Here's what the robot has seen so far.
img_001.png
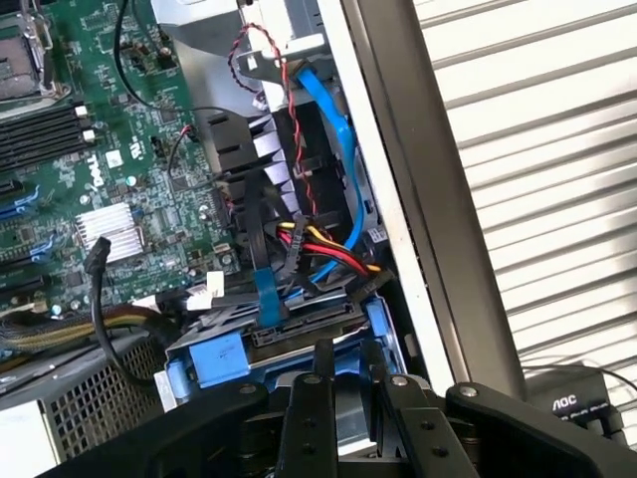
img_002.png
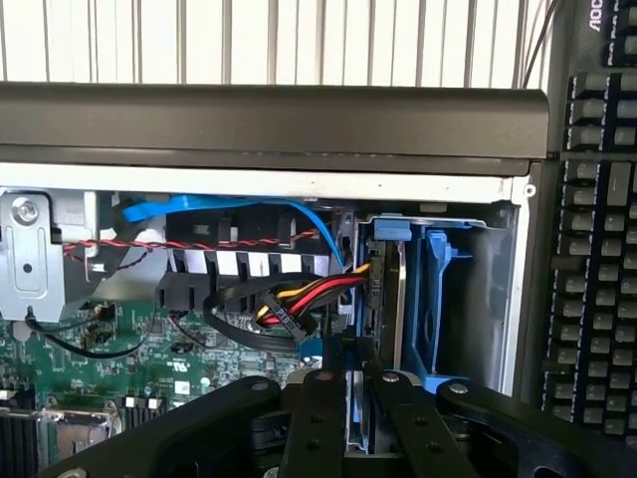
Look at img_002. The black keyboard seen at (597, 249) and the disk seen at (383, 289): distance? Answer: Approximately 213 millimetres.
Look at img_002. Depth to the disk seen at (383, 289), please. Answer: Its depth is about 189 millimetres.
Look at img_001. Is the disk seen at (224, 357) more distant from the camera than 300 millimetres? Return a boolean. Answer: false
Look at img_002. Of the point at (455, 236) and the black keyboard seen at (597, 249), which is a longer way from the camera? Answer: The black keyboard seen at (597, 249) is more distant.
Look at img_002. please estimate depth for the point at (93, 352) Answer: I'd estimate 349 millimetres.
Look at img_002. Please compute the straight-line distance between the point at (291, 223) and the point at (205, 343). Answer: approx 170 millimetres
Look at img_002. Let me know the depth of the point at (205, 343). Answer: Close to 343 millimetres.
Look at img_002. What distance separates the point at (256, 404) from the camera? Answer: About 94 millimetres.
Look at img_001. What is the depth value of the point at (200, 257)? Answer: I'd estimate 336 millimetres.
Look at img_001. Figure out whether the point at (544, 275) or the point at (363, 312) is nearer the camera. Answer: Should be the point at (363, 312).
